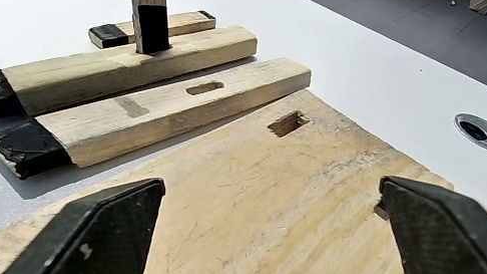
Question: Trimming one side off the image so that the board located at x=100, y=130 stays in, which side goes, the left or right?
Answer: right

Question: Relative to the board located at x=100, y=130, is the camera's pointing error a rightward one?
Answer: yes

